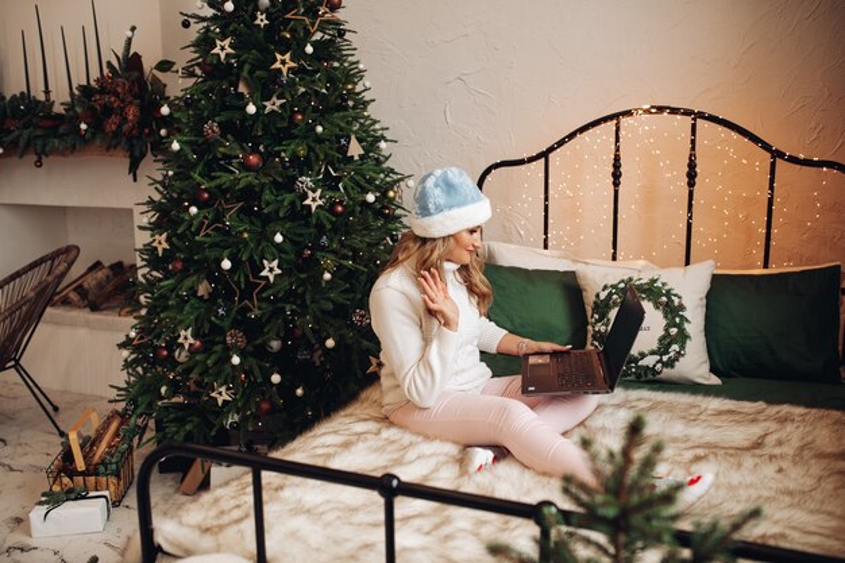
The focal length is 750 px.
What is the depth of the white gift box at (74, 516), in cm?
237.9
